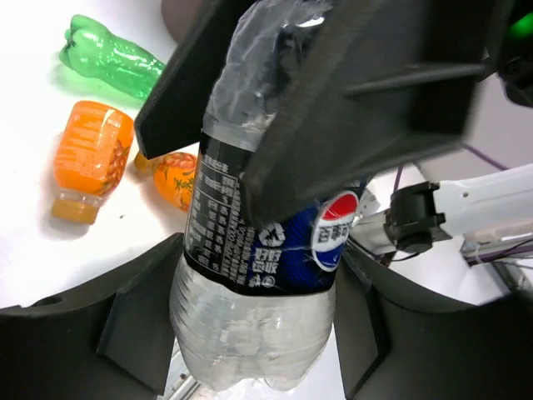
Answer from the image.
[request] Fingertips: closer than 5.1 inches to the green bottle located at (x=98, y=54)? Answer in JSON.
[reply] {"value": false}
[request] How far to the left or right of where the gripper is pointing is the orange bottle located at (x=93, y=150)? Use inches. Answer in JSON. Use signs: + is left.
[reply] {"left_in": 6.3}
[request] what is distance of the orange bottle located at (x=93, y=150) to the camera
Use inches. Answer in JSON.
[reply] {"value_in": 12.0}
